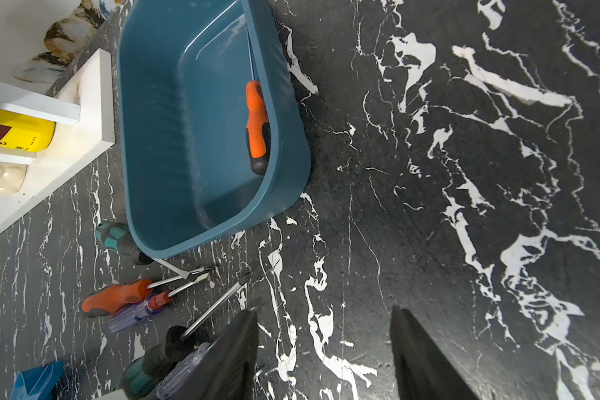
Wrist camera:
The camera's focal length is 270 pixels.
The sideways and vertical offset from the gripper's axis to the teal storage box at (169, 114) is 17 centimetres left and 1 centimetre up.
To be level with the teal storage box, the gripper must still advance 22 centimetres.
